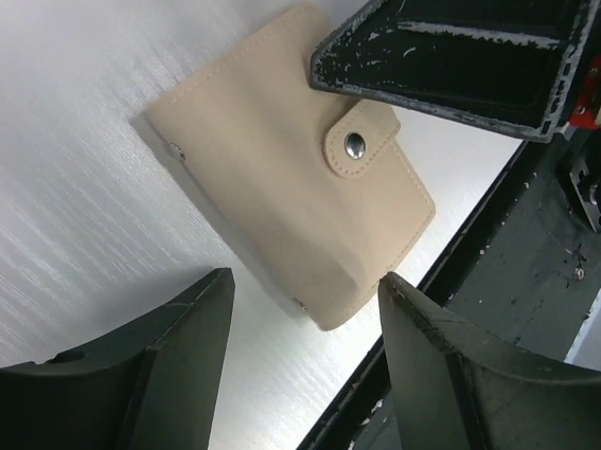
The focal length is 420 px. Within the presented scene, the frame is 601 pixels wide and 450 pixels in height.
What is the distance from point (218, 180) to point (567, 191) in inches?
9.18

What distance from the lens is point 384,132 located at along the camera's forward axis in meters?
0.170

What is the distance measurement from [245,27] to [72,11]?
2.22 inches

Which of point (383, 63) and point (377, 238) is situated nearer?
point (383, 63)

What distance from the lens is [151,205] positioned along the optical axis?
0.452 ft

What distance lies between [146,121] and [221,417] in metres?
0.111

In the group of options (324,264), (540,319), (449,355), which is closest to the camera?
(449,355)

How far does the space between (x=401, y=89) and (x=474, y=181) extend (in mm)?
113

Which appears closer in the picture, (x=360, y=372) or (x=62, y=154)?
(x=62, y=154)

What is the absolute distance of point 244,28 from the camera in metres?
0.151

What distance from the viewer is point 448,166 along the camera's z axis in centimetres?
21.4

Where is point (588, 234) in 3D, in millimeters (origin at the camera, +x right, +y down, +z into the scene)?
(196, 6, 278)

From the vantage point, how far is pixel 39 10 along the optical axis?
0.119 meters

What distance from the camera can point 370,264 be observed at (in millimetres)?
173

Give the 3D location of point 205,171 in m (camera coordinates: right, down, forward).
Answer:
(-0.032, -0.018, 0.140)

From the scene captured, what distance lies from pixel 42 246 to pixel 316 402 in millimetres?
124

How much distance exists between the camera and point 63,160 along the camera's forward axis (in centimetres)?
12.4

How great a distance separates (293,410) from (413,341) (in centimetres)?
9.4

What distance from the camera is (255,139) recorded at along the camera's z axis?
0.466ft

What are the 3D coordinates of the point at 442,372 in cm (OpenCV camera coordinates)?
(2.7, 2.8, 7.8)

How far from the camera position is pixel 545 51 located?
4.25 inches

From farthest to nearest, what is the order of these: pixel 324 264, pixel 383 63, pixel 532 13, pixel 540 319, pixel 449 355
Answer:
pixel 540 319
pixel 324 264
pixel 383 63
pixel 532 13
pixel 449 355

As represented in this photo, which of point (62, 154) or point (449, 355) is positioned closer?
point (449, 355)
